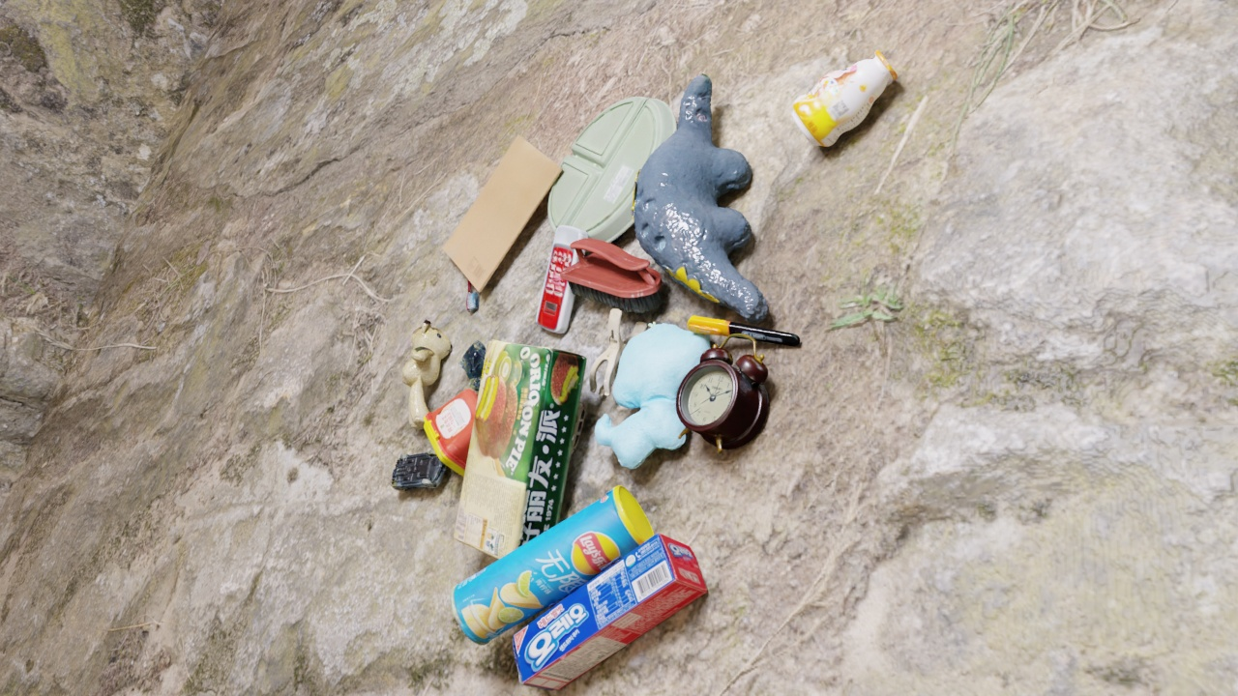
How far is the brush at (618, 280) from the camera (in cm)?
105.0
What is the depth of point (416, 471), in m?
1.171
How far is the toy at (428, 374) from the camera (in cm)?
125.4
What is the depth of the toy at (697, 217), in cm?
100.8
